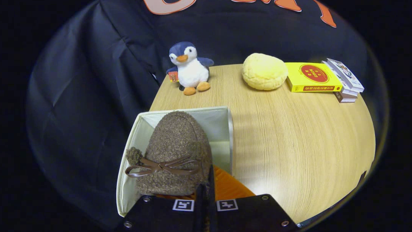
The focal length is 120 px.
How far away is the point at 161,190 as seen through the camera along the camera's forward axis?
0.085 meters

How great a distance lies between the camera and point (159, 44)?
0.600 metres

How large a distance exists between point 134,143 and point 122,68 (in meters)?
0.655

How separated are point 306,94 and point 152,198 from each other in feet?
1.738

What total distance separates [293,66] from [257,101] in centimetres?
27.7

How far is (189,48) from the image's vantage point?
35.7 cm

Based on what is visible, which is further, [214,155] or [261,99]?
[261,99]

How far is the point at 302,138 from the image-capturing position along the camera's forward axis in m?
0.277

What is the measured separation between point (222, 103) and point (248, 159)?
0.225 metres

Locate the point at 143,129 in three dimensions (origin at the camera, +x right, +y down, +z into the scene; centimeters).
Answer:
(-12.9, 3.2, 23.5)

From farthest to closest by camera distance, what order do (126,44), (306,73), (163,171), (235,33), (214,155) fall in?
(126,44)
(235,33)
(306,73)
(214,155)
(163,171)

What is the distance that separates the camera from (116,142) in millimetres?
622

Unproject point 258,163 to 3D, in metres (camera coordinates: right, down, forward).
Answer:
(0.132, 0.138, 0.277)

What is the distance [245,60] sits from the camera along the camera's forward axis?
0.414 meters

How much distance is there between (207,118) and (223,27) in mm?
525

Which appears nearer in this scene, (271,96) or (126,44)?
(271,96)

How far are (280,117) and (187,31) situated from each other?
1.998 feet

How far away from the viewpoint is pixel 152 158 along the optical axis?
11.9 cm

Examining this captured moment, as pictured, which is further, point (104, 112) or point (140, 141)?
point (104, 112)

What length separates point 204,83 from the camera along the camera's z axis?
17.90 inches

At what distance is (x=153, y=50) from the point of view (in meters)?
0.647

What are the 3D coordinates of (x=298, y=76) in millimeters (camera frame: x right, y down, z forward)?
(353, -171, 361)

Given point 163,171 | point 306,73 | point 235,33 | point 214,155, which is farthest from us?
point 235,33
